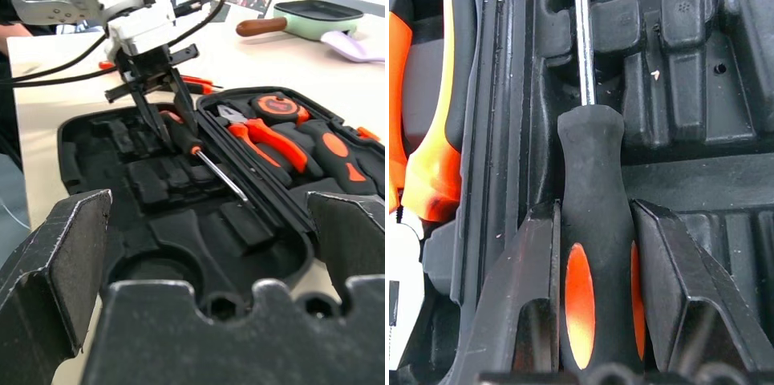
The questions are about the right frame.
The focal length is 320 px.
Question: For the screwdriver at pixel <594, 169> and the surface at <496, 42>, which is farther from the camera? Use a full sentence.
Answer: Between the surface at <496, 42> and the screwdriver at pixel <594, 169>, the one that lies farther from the camera is the surface at <496, 42>.

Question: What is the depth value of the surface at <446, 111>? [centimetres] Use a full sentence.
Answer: From where the picture was taken, the surface at <446, 111> is about 11.4 cm away.

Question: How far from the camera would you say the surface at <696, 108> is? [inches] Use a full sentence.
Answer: The surface at <696, 108> has a depth from the camera of 3.9 in.

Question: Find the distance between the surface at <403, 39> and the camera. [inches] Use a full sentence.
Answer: The estimated depth of the surface at <403, 39> from the camera is 5.3 in.

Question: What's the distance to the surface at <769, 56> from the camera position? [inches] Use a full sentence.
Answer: The surface at <769, 56> is at a depth of 3.6 in.

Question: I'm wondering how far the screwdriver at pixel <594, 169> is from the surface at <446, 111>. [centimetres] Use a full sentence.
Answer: Measured point to point, the surface at <446, 111> and the screwdriver at pixel <594, 169> are 6.3 cm apart.

